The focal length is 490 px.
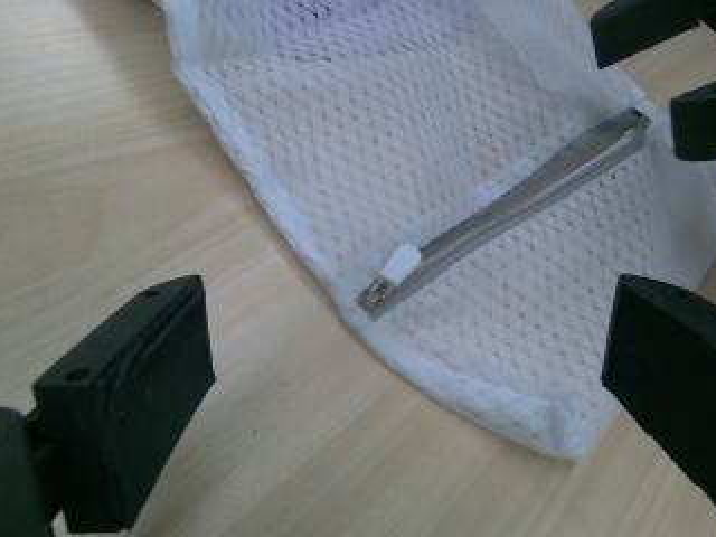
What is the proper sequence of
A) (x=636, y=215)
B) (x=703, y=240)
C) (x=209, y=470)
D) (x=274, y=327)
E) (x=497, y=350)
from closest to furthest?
(x=209, y=470), (x=274, y=327), (x=497, y=350), (x=636, y=215), (x=703, y=240)

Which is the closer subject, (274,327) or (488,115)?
(274,327)

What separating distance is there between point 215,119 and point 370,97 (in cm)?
7.1

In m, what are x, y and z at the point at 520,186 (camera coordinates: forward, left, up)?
(0.226, -0.076, 0.038)

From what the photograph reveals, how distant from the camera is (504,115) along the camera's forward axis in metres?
0.24

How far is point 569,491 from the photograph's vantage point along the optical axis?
0.16 meters

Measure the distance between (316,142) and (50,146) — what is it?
0.304 feet

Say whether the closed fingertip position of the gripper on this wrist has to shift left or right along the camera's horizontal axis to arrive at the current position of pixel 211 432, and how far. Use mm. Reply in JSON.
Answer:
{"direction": "left", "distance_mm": 50}

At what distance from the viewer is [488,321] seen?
7.35 inches

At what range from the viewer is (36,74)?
17.0 cm

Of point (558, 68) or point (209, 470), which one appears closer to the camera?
point (209, 470)

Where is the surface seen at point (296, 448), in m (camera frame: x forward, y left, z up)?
(0.140, 0.018, -0.052)

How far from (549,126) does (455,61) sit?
59 mm

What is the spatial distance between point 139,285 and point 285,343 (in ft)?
0.16

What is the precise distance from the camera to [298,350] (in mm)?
155

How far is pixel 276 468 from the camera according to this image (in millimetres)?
136

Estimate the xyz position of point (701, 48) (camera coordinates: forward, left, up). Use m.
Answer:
(0.417, -0.298, 0.191)

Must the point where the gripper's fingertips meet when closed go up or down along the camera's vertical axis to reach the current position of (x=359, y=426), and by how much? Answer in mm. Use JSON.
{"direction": "down", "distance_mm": 41}

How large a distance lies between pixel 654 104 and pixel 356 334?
28.7 cm

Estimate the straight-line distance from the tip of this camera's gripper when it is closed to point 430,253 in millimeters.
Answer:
82

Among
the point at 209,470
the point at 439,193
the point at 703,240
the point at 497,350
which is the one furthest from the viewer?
the point at 703,240

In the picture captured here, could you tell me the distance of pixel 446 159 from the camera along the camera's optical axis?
0.22 meters

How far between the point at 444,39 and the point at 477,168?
0.07 m

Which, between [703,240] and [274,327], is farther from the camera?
[703,240]

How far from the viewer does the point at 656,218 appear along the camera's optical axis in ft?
0.78

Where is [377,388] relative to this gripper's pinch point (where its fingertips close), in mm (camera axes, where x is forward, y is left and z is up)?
(44, 3, -31)

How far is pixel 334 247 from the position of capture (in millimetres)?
178
